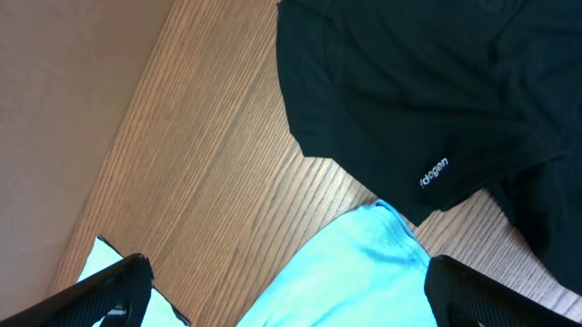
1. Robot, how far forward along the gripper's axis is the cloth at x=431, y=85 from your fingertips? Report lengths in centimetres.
22 cm.
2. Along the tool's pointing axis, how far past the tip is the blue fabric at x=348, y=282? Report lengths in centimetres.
17 cm.
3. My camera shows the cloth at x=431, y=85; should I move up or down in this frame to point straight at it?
Up.
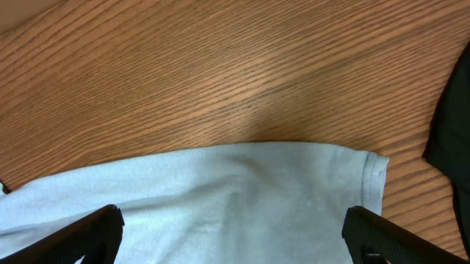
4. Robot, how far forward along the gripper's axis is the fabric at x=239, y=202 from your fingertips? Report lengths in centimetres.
11 cm.
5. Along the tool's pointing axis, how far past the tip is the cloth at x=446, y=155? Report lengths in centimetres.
10 cm.
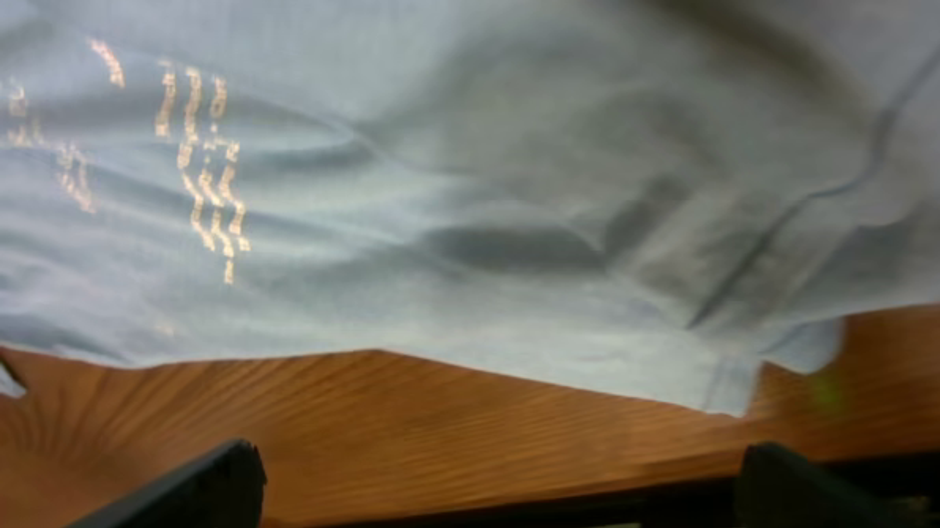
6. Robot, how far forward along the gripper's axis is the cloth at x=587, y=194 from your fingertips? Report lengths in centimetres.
9 cm.
